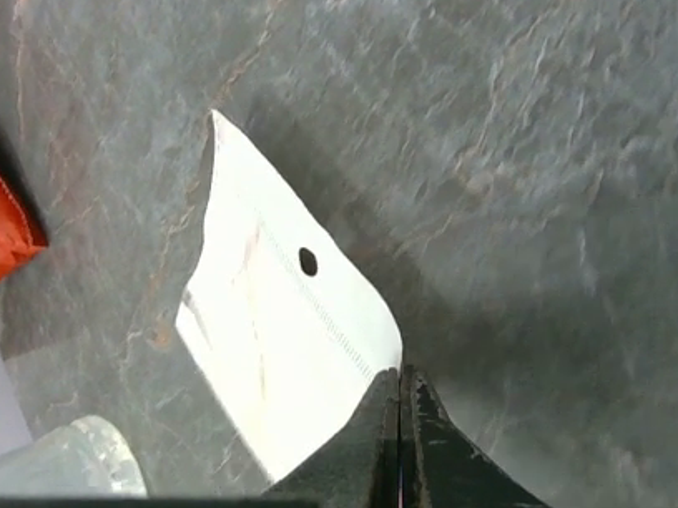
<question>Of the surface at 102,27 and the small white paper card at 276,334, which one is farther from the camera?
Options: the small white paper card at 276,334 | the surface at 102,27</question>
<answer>the surface at 102,27</answer>
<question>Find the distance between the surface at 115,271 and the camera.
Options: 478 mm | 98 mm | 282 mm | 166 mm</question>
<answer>282 mm</answer>
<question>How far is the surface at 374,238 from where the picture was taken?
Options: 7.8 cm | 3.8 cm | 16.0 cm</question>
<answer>16.0 cm</answer>
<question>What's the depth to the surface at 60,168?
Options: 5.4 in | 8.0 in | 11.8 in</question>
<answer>11.8 in</answer>
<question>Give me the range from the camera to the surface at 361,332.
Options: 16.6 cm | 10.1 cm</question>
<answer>16.6 cm</answer>
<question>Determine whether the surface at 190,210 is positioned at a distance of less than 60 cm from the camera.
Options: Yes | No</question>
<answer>Yes</answer>
